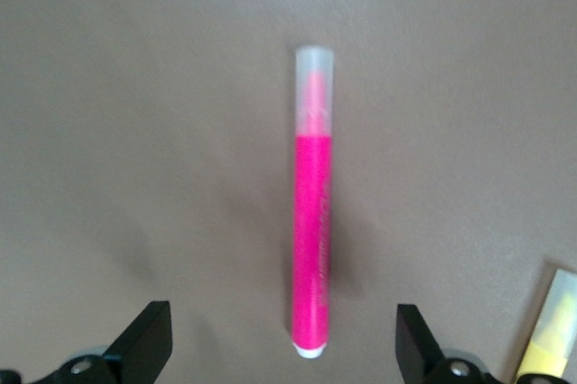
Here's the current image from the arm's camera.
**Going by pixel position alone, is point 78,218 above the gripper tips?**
Yes.

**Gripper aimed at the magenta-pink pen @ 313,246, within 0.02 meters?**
No

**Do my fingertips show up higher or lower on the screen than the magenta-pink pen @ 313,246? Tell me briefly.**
In the picture, the fingertips appear lower than the magenta-pink pen @ 313,246.

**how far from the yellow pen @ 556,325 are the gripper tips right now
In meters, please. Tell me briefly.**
The gap between the jaw tips and the yellow pen @ 556,325 is about 0.117 meters.

